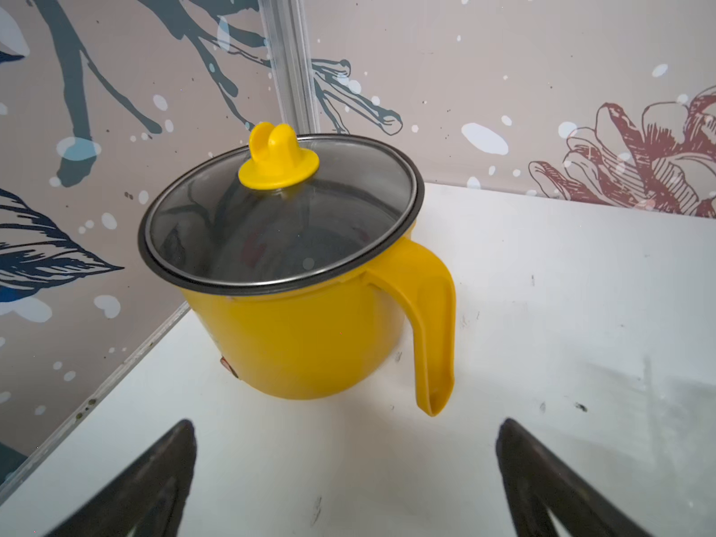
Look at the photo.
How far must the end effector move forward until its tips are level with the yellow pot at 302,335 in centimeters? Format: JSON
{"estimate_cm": 6.1}
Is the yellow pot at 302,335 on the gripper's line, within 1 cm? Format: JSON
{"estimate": false}
